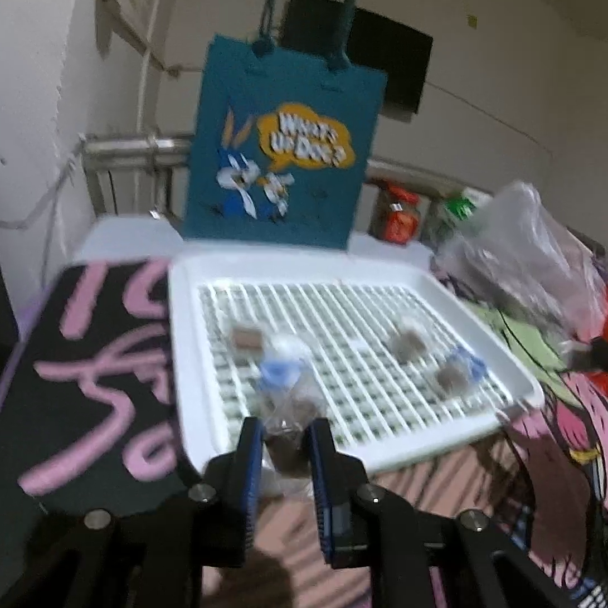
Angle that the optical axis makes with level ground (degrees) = 31°
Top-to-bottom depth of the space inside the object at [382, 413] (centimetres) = 3 cm
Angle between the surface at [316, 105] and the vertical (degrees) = 4°
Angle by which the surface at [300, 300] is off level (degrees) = 1°
